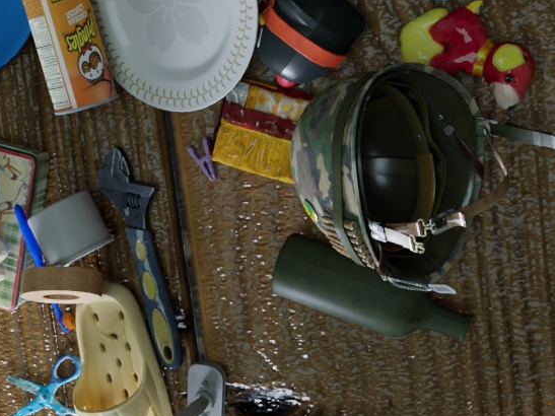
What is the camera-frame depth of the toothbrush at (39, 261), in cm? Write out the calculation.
Edges: (14, 207), (70, 331)
Real span across the line of sight ~ 16.5 cm
Span in pixels = sqrt((70 - 14)**2 + (331 - 207)**2) = 136 px
Focal length ~ 930 px
Depth = focal length * real span / span in pixels = 930 * 16.5 / 136 = 112.8 cm
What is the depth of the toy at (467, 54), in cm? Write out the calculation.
Edges: (407, 23), (531, 83)
Real span across the line of sight ~ 13.7 cm
Span in pixels = sqrt((531 - 407)**2 + (83 - 23)**2) = 138 px
Depth = focal length * real span / span in pixels = 930 * 13.7 / 138 = 92.3 cm
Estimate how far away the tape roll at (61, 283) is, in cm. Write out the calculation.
Edges: (20, 284), (102, 286)
Real span across the line of sight ~ 9.6 cm
Span in pixels = sqrt((102 - 20)**2 + (286 - 284)**2) = 82 px
Depth = focal length * real span / span in pixels = 930 * 9.6 / 82 = 108.9 cm
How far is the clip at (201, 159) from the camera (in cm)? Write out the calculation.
Edges: (193, 144), (213, 181)
Real span across the line of sight ~ 4.8 cm
Span in pixels = sqrt((213 - 193)**2 + (181 - 144)**2) = 42 px
Depth = focal length * real span / span in pixels = 930 * 4.8 / 42 = 106.3 cm
